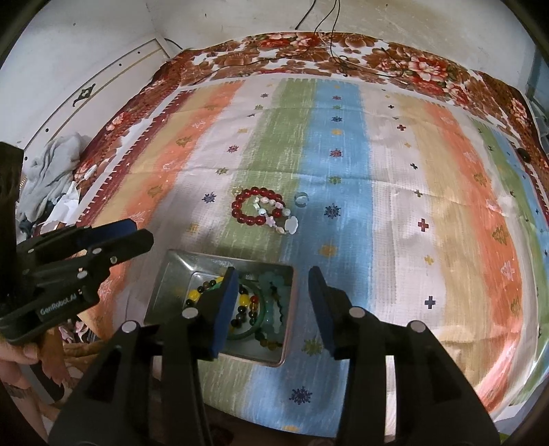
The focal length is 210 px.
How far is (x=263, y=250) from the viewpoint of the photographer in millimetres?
269

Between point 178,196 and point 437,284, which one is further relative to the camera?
point 178,196

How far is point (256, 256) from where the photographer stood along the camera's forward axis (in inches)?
10.48

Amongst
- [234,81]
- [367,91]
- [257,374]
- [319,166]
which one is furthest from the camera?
[234,81]

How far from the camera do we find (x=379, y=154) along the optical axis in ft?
1.062

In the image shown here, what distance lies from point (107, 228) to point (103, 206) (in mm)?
333

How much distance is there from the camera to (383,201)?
10.99 inches

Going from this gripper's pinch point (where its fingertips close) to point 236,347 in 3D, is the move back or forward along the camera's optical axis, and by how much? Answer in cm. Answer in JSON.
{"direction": "forward", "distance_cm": 7.5}

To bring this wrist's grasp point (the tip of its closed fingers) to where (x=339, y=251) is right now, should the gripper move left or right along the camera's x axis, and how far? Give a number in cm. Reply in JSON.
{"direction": "right", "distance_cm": 8.0}

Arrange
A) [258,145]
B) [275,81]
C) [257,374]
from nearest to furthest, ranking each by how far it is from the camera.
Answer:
[257,374]
[258,145]
[275,81]

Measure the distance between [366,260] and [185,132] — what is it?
1.511 ft

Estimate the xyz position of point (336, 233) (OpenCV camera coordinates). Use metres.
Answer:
(0.080, 0.015, 0.265)

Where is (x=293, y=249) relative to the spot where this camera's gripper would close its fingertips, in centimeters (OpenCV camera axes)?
(2.3, -0.1, 13.5)

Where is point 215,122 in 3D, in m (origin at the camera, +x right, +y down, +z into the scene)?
(-0.138, -0.230, 0.440)

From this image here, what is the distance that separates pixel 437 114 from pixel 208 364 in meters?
0.723

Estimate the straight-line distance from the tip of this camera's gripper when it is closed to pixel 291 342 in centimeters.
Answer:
11.9

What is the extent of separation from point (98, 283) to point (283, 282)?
16.5 centimetres

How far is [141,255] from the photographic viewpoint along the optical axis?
27.7 centimetres

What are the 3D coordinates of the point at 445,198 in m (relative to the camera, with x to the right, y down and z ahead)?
(0.286, -0.039, 0.265)

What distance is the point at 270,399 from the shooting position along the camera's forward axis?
0.544 ft

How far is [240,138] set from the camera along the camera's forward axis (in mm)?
393

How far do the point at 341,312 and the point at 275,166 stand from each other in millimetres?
292

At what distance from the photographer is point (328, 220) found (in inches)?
10.91

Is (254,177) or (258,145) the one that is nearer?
(254,177)

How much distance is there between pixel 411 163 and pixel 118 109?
1.101 meters

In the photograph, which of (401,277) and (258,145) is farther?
(258,145)

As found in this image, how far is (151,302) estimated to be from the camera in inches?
7.17
